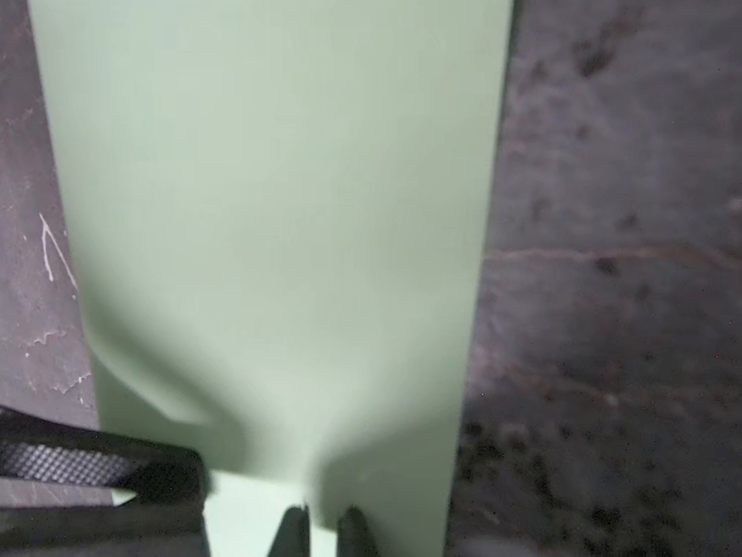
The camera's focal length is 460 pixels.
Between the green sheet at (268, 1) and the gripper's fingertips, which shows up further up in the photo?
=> the green sheet at (268, 1)
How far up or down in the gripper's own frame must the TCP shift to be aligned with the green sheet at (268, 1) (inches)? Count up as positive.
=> 4
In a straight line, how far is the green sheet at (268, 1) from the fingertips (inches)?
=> 4
